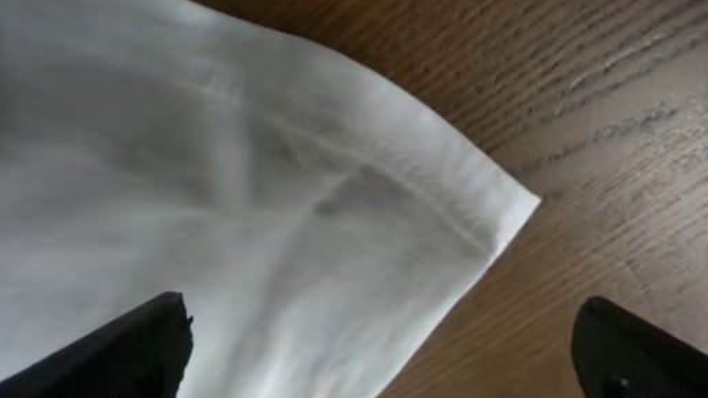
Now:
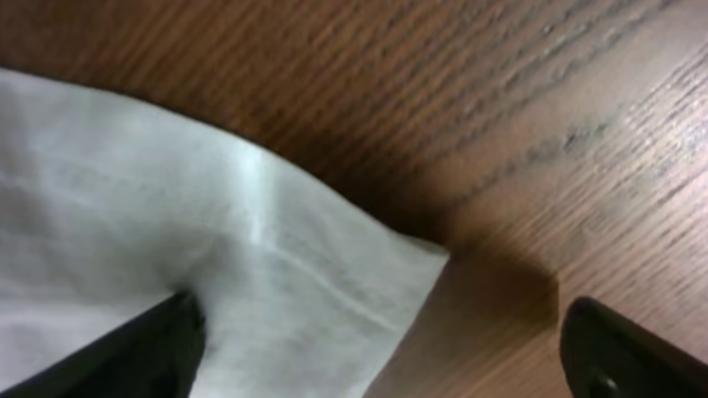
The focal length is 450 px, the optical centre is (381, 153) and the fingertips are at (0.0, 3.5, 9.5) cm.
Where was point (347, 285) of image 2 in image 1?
[459, 214]
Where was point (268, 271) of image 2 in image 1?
[395, 197]
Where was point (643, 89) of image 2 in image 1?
out of view
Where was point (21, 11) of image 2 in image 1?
out of view
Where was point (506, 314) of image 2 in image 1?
[574, 254]
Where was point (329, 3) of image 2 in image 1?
out of view
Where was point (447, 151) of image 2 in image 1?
[550, 116]
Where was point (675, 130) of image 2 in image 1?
out of view
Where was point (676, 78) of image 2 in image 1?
out of view
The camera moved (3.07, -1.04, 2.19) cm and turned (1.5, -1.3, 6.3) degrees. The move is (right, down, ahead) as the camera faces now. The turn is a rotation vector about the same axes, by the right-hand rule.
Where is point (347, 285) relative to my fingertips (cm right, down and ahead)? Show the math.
Same point in image 1: (459, 214)
Lens distortion: small
With the camera's turn undone = (459, 214) rotated by (-1.5, 1.3, -6.3) degrees = (477, 217)
Parallax in x = 477 - 347 = 130 px
Pixels from centre = 477 - 381 = 96 px
Depth = (focal length · move right - pixels from centre · move ahead) / parallax = (450 · 3.07 - 96 · 2.19) / 130 = (1381.5 - 210.24) / 130 = 1171.26 / 130 = 9.0 cm
Right of the camera = (x - centre x) · depth / focal length = (347 - 381) · 9.0 / 450 = -0.7 cm
Down from the camera = (y - centre y) · depth / focal length = (285 - 153) · 9.0 / 450 = 2.6 cm
Offset = (right, down, depth) - fingertips = (-0.7, 2.6, 9.0) - (0.0, 3.5, 9.5) = (-0.7, -0.9, -0.5) cm
Between the fingers? yes
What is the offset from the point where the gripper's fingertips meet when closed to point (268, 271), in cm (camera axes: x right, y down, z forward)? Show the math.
Same point in image 1: (395, 197)
Lens distortion: small
With the camera's turn undone = (395, 197) rotated by (-1.5, 1.3, -6.3) degrees = (411, 207)
Parallax in x = 411 - 268 = 143 px
Pixels from centre = 411 - 381 = 30 px
Depth = (focal length · move right - pixels from centre · move ahead) / parallax = (450 · 3.07 - 30 · 2.19) / 143 = (1381.5 - 65.7) / 143 = 1315.8 / 143 = 9.2 cm
Right of the camera = (x - centre x) · depth / focal length = (268 - 381) · 9.2 / 450 = -2.3 cm
Down from the camera = (y - centre y) · depth / focal length = (271 - 153) · 9.2 / 450 = 2.4 cm
Offset = (right, down, depth) - fingertips = (-2.3, 2.4, 9.2) - (0.0, 3.5, 9.5) = (-2.3, -1.1, -0.3) cm
Between the fingers? maybe
